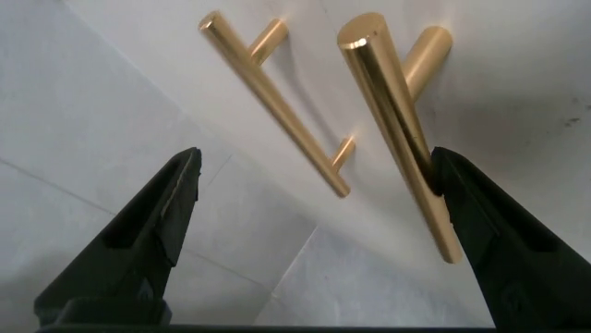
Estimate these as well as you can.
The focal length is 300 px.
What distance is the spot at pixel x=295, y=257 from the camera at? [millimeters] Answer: 818 mm
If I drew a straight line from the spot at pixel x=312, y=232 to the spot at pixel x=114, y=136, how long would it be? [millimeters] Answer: 537 mm
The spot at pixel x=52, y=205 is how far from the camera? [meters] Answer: 0.444 m
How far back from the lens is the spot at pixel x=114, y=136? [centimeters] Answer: 45.9 cm
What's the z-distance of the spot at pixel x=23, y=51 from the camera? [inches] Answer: 14.2 in
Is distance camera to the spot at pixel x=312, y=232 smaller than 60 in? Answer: yes
